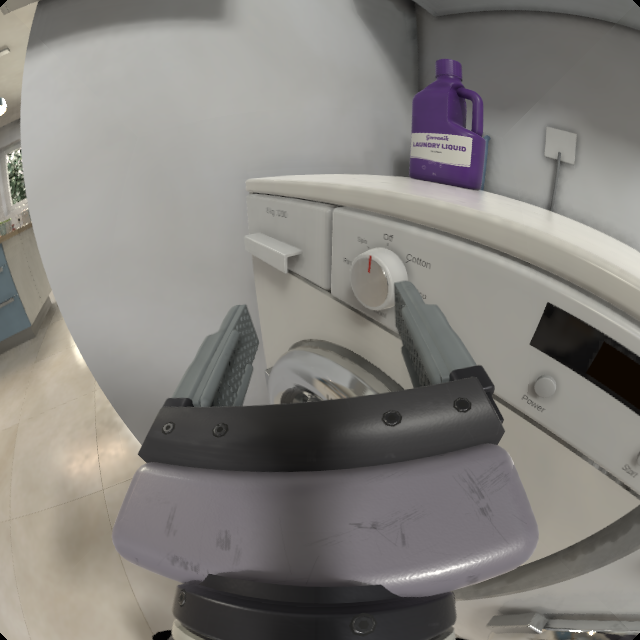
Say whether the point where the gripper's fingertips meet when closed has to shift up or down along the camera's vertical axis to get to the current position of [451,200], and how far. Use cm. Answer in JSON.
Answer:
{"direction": "up", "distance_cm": 8.7}

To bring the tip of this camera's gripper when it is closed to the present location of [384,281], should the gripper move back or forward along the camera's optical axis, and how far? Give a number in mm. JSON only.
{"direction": "forward", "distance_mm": 47}

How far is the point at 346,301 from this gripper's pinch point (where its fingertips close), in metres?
0.131

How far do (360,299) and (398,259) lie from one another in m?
0.049

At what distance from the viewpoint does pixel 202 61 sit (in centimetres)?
27.7

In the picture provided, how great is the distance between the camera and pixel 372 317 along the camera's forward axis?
25.7 centimetres

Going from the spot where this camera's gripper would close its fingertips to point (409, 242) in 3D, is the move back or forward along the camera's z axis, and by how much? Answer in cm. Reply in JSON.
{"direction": "forward", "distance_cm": 3.9}

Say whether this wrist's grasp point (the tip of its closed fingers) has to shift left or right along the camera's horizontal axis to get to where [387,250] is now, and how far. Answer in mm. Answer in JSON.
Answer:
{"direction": "right", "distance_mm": 53}

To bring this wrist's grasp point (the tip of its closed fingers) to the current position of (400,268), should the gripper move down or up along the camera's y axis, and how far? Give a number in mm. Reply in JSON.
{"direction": "up", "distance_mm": 36}

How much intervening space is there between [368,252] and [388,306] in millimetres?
46

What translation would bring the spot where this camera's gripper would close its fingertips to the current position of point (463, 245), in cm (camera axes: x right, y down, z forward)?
(9.5, -4.7, 0.5)

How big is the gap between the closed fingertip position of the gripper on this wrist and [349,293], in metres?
0.124

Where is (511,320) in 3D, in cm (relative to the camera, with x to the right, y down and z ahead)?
(12.4, 0.0, 14.4)

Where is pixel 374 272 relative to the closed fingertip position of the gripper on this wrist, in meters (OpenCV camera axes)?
(0.041, -0.034, 0.052)

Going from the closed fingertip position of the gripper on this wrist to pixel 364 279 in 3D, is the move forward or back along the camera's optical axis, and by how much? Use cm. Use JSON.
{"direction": "forward", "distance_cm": 6.4}

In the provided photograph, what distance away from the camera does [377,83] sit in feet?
1.610

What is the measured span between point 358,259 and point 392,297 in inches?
1.68

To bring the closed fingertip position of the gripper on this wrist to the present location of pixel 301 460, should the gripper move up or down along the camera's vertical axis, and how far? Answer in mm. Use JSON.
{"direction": "down", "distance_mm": 34}

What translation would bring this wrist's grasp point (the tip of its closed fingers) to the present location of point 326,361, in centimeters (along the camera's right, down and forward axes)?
(0.6, 5.2, 15.8)

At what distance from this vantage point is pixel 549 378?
4.97 inches
